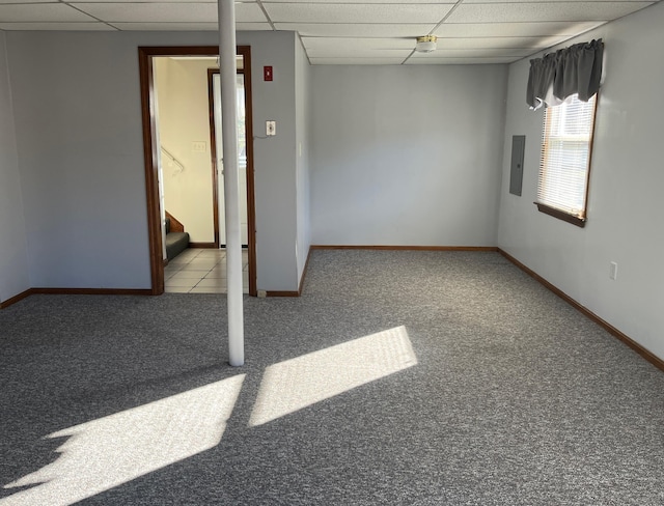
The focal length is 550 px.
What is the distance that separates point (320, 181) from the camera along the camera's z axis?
21.7ft

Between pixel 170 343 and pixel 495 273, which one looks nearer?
pixel 170 343

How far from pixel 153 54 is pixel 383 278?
2838 mm

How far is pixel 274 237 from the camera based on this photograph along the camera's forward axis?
15.3 feet

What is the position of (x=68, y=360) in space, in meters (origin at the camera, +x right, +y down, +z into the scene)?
(-1.61, 0.66, 3.39)

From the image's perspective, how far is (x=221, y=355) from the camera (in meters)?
3.51

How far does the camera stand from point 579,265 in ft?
14.5

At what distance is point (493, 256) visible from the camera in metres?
6.37

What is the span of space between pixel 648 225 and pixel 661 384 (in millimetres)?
995

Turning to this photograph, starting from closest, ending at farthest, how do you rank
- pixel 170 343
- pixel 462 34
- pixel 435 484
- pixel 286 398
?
pixel 435 484 < pixel 286 398 < pixel 170 343 < pixel 462 34

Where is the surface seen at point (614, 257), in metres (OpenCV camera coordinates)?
(1.98, 0.03, 3.88)

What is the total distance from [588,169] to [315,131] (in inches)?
127

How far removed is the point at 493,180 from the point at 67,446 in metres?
5.37

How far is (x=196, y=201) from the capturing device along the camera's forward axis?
666 centimetres

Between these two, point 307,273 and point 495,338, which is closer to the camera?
point 495,338

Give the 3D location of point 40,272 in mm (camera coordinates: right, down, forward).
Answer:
(-2505, 165, 4773)

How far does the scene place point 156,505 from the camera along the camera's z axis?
6.78 ft

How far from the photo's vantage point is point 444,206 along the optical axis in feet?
21.7

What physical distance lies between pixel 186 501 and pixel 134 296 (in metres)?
2.97

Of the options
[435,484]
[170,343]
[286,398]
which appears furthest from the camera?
[170,343]

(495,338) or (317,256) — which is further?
(317,256)

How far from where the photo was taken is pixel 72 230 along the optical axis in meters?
4.70

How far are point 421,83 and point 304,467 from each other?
5.06 m
